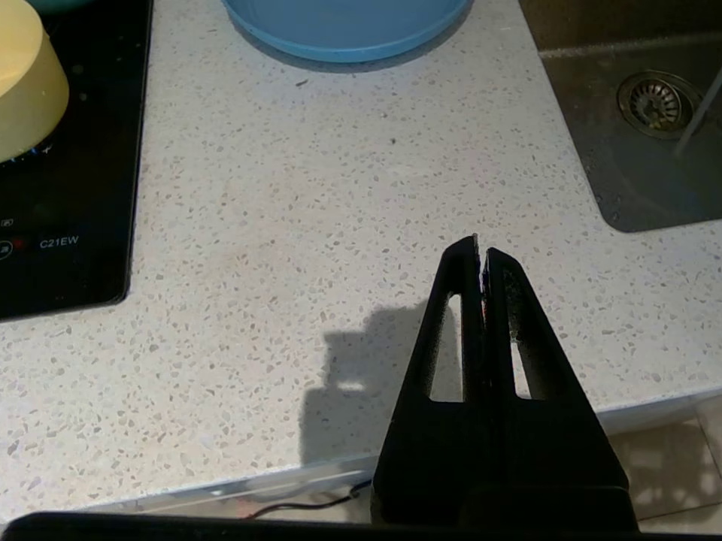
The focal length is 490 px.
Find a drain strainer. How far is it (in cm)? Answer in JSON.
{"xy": [659, 98], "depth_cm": 61.8}
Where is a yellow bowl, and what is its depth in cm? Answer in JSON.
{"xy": [8, 92], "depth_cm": 26.5}
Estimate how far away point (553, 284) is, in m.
0.28
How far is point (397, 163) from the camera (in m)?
0.31
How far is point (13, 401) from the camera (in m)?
0.24
